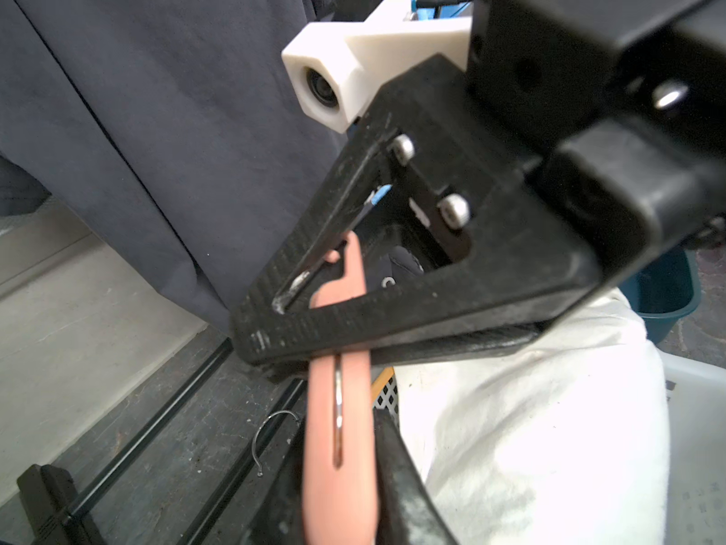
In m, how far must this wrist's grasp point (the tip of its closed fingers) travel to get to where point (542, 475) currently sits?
0.175

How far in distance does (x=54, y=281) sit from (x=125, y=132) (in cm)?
30.1

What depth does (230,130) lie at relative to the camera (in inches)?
11.89

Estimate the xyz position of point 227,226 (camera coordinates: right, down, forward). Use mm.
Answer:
(-148, -47, 320)

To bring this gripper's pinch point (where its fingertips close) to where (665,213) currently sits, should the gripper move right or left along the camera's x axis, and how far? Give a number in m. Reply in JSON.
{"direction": "right", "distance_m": 0.048}

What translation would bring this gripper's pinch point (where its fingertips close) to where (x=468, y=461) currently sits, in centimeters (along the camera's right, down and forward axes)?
(8.1, 8.0, 13.1)

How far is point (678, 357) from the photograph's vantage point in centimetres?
24.0

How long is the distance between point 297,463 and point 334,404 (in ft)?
0.058

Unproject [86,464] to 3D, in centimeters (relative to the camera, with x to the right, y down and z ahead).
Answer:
(-38.1, 24.6, 40.5)

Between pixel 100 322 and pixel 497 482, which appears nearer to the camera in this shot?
pixel 497 482

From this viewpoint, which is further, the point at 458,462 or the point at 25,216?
the point at 25,216

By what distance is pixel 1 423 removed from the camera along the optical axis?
392 mm

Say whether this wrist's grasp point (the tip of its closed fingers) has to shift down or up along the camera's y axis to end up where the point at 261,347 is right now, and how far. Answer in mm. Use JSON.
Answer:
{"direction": "up", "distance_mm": 29}

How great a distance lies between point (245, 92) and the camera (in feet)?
0.955

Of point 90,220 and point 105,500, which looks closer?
point 90,220

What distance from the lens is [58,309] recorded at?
0.413 meters

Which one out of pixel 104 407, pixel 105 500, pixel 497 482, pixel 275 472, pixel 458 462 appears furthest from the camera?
pixel 104 407

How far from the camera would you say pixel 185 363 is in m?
0.502

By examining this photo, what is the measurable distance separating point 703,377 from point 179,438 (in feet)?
1.750

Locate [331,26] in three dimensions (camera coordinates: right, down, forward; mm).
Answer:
(-12, -86, 110)

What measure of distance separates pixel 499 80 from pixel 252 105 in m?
0.302

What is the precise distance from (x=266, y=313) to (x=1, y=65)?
0.312 m

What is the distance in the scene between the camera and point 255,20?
26.8 cm

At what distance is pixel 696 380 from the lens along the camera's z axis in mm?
231

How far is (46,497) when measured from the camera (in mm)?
343

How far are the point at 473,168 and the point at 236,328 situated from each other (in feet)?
0.228

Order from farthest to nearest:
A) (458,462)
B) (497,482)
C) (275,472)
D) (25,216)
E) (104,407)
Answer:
(104,407), (25,216), (458,462), (497,482), (275,472)
